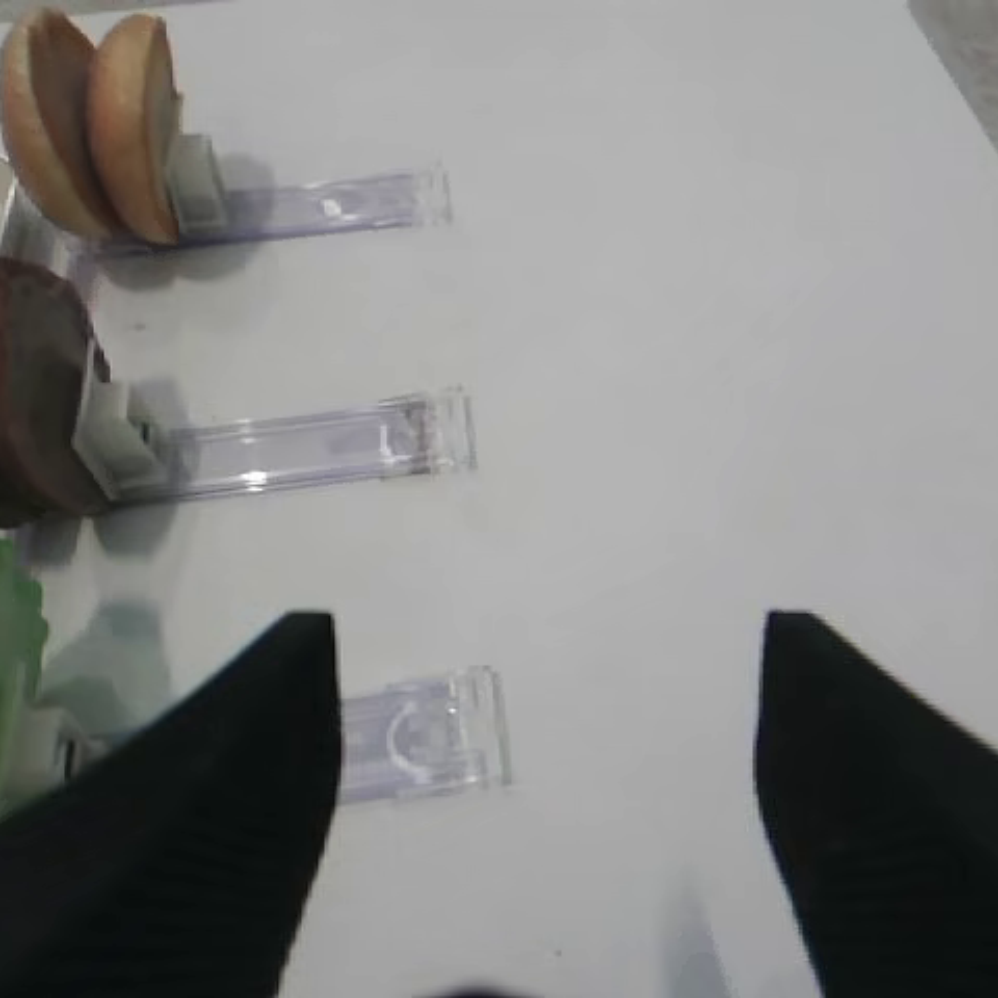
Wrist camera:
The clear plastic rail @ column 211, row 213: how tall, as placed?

approximately 2.6cm

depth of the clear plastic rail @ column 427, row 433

approximately 41.4cm

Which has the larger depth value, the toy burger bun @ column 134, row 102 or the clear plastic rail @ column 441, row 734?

the toy burger bun

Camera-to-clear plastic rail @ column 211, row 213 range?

approximately 47.6cm

